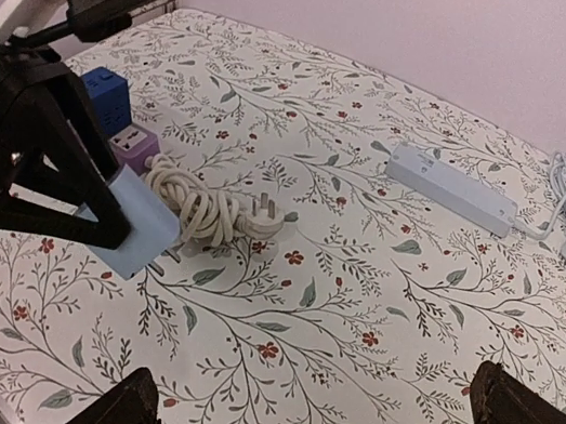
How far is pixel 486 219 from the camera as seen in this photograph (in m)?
0.386

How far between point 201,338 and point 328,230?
167mm

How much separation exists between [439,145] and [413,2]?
0.245 m

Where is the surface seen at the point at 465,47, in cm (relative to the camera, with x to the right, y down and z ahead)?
(29.3, -26.7, 50.4)

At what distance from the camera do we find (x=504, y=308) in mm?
327

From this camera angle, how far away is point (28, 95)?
0.111m

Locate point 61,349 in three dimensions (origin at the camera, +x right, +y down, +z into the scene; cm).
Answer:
(-19.2, 11.8, 26.4)

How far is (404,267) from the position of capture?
1.161 feet

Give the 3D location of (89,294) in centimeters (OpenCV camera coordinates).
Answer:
(-17.8, 7.6, 30.2)

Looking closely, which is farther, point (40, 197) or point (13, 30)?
point (40, 197)

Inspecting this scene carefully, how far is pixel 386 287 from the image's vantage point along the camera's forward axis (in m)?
0.338

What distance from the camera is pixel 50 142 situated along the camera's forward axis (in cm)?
12.3

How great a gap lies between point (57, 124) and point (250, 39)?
610 millimetres

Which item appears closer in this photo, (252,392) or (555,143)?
(252,392)

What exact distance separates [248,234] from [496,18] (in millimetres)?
489

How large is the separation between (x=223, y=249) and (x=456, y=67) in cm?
47.9

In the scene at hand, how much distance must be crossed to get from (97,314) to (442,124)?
52.8 cm

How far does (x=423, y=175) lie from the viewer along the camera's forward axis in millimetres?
407

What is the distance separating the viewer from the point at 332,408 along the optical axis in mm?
261

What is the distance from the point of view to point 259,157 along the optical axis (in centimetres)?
43.8

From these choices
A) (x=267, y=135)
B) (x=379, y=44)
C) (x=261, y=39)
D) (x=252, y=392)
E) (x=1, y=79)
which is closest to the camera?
(x=1, y=79)

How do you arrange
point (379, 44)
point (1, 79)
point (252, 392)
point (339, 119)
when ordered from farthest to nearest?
point (379, 44) > point (339, 119) > point (252, 392) > point (1, 79)

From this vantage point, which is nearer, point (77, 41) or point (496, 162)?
point (496, 162)
